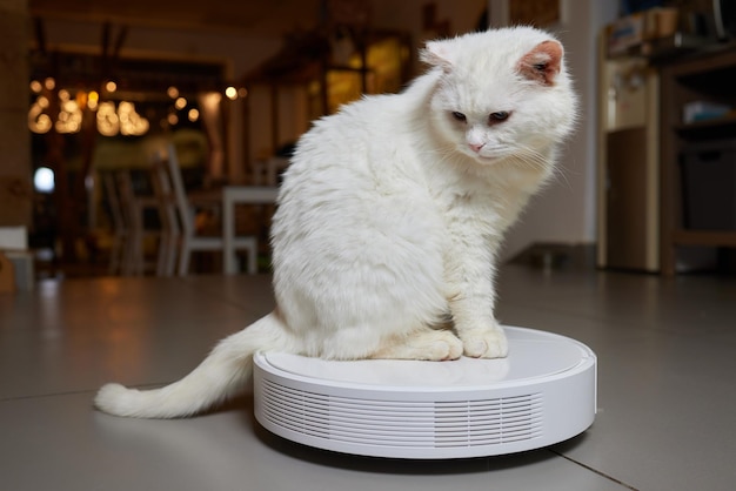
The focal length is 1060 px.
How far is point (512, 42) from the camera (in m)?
1.078
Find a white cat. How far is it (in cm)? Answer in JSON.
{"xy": [399, 217], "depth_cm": 106.5}
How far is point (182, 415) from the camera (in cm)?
112.0
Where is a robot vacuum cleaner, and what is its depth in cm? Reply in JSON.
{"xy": [433, 399], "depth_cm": 94.5}
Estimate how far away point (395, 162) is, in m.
1.100
